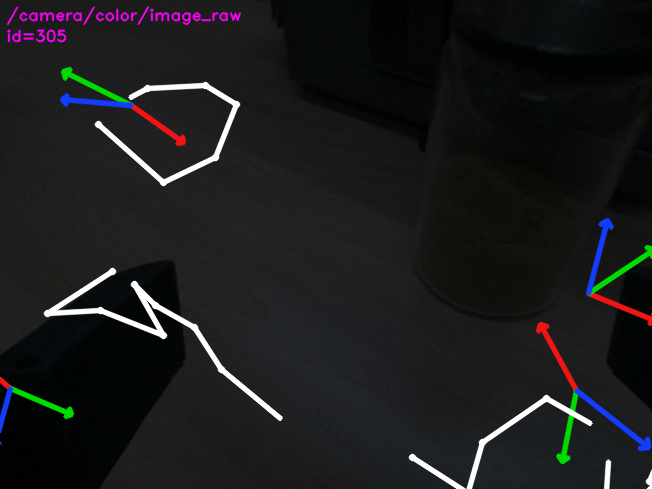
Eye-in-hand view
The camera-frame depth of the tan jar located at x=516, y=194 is 0.161 m.
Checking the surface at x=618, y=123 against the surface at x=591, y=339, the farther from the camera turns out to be the surface at x=591, y=339.
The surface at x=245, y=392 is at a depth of 0.182 m.
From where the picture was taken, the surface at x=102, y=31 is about 0.537 m away.
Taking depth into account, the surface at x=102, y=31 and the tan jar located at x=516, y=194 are 0.554 m apart.
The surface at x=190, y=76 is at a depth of 0.435 m.
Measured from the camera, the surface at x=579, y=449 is 0.162 m away.
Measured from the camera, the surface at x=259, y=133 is 0.349 m away.
